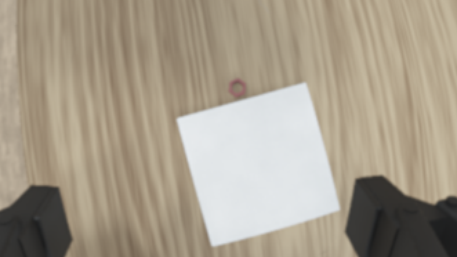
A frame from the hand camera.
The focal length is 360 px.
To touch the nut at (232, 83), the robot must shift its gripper 0.016 metres to the right, 0.012 metres up and 0.108 metres forward.
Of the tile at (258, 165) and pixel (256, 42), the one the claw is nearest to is the tile at (258, 165).
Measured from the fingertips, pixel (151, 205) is 0.109 metres away.
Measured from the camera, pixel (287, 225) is 0.197 metres away.
